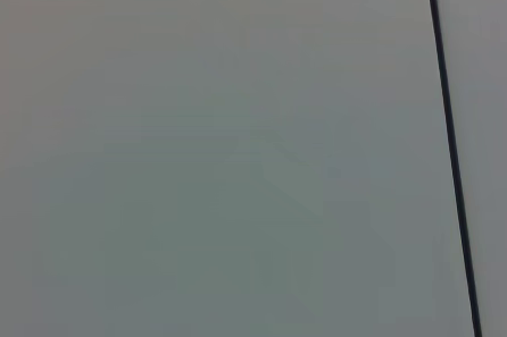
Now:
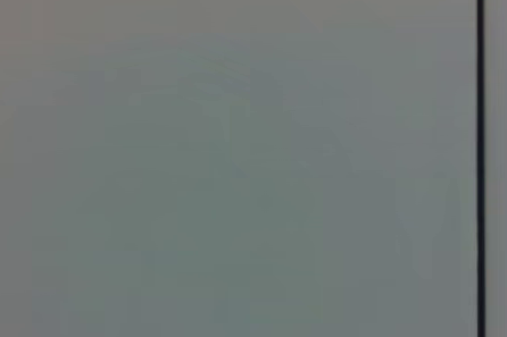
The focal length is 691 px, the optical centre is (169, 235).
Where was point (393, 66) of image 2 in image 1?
[378, 150]
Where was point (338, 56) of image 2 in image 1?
[326, 144]
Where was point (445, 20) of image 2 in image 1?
[420, 107]
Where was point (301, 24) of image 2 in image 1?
[290, 118]
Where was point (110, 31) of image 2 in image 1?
[117, 135]
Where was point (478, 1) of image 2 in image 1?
[447, 88]
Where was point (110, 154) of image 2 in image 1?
[125, 247]
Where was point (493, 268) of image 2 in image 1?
[492, 328]
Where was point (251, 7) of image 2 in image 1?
[244, 106]
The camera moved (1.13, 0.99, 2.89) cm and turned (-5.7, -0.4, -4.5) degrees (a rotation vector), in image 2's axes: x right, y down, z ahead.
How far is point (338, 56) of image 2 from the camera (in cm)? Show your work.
Match in image 1: (326, 144)
Lens distortion: small
Corrected for the turn = (326, 144) rotated by (5.7, 0.4, 4.5) degrees = (343, 86)
Parallax in y = 86 − 56 = 30 px
Pixels from centre = 86 − 235 = -149 px
Depth = (focal length × move down − pixels from centre × move ahead) / parallax = (691 × 0.99 − (-149) × 2.89) / 30 = (684.09 − (-430.61)) / 30 = 1114.7 / 30 = 37.2 cm
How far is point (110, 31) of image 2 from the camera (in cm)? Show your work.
Match in image 1: (117, 135)
Lens distortion: small
Corrected for the turn = (117, 135) rotated by (5.7, 0.4, 4.5) degrees = (132, 60)
Parallax in y = 60 − 31 = 29 px
Pixels from centre = 60 − 235 = -175 px
Depth = (focal length × move down − pixels from centre × move ahead) / parallax = (691 × 0.99 − (-175) × 2.89) / 29 = (684.09 − (-505.75)) / 29 = 1189.84 / 29 = 41.0 cm
